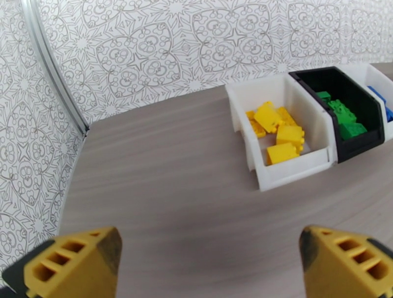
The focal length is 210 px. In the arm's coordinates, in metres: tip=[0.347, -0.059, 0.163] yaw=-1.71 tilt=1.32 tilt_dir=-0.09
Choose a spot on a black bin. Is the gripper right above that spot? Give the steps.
Black bin: pixel (362, 144)
Spot straight below the gripper: (230, 282)
Error right in the image ≈ 0.220 m
Error up in the image ≈ 0.141 m
Image right, in the arm's axes = (cos(yaw), sin(yaw)) = (cos(-1.71), sin(-1.71)) = (-0.139, -0.990)
Image up, in the arm's axes = (-sin(yaw), cos(yaw)) = (0.990, -0.139)
Move = error right × image right + error up × image up = 0.220 × (-0.139, -0.990) + 0.141 × (0.990, -0.139) = (0.109, -0.237) m
Target = tip + move = (0.347, -0.059) + (0.109, -0.237) = (0.456, -0.296) m
Distance to move = √(0.109² + (-0.237)²) = 0.261 m
Lined up (within 0.02 m)? 0.261 ≥ 0.02, so no
